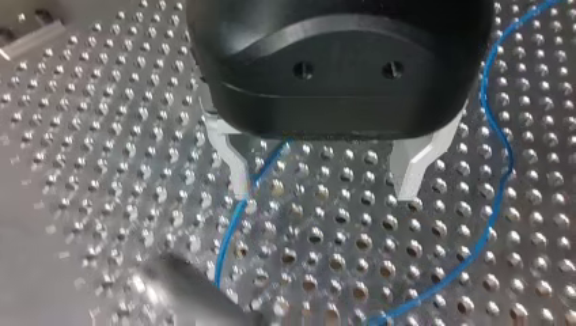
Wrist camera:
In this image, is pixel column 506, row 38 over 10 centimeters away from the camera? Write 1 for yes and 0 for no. 1
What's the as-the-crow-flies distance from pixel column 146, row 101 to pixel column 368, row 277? 18.8 centimeters
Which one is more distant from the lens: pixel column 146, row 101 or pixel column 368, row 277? pixel column 146, row 101
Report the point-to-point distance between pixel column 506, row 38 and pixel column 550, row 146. 8.9 centimeters
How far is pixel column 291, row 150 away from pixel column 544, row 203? 15.6 centimeters
